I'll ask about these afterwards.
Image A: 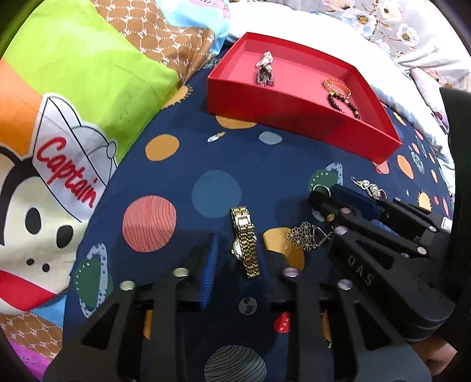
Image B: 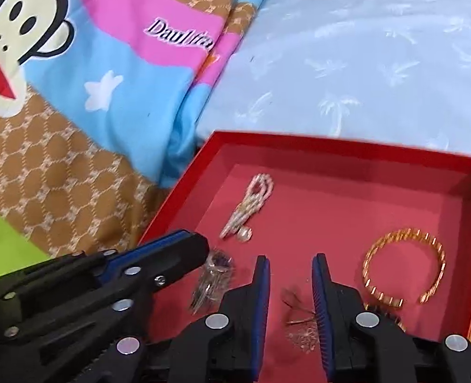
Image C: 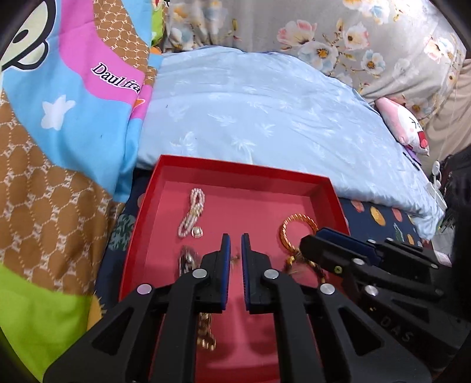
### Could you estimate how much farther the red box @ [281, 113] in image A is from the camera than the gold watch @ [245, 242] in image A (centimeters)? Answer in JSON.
{"value_cm": 4.1}

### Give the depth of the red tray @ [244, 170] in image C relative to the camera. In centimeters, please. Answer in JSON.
{"value_cm": 23.3}

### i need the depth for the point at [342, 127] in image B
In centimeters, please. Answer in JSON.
{"value_cm": 22.3}

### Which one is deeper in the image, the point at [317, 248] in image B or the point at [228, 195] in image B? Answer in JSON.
{"value": "point at [228, 195] in image B"}

